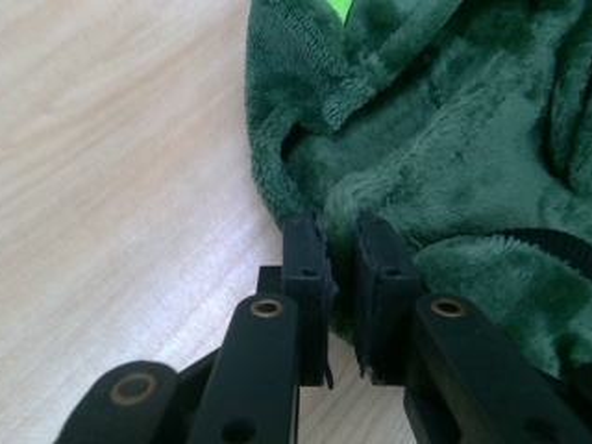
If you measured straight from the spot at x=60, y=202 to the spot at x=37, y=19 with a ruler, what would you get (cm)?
About 8.9 cm
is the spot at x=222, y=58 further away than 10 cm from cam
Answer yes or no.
Yes
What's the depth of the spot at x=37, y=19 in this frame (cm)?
About 17.6 cm
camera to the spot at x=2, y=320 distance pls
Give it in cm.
About 14.2 cm
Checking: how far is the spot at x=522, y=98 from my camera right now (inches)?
About 5.3 in
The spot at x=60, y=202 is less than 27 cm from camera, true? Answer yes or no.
Yes
